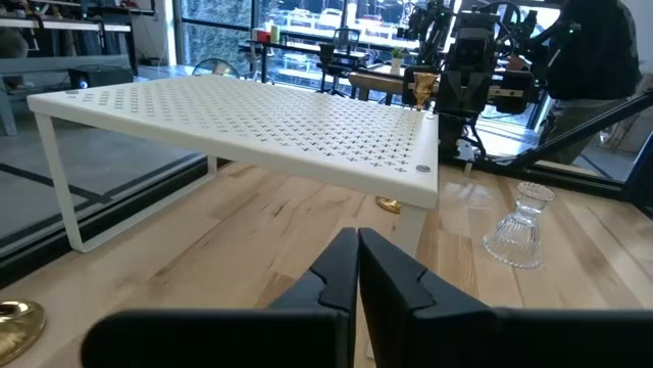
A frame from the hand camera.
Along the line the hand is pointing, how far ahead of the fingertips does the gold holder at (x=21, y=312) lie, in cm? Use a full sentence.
Moving straight along its axis, the tool tip reaches the level of the gold holder at (x=21, y=312) after 10.6 centimeters.
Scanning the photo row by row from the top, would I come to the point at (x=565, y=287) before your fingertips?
No.
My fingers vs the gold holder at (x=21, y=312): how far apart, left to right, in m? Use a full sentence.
Lining my fingers up with the gold holder at (x=21, y=312) takes a sideways move of 0.246 meters left.
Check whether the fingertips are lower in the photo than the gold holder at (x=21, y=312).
No.
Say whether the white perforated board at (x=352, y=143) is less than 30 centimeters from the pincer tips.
yes
